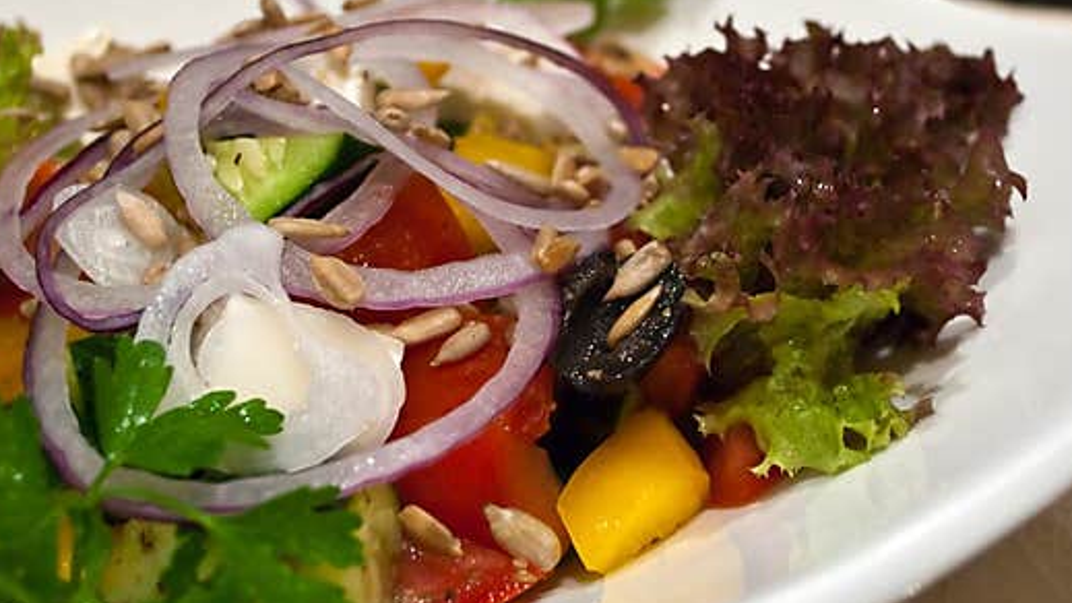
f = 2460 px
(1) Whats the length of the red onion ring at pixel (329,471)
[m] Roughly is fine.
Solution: 0.06 metres
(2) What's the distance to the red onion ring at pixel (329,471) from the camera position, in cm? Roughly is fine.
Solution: 32 centimetres
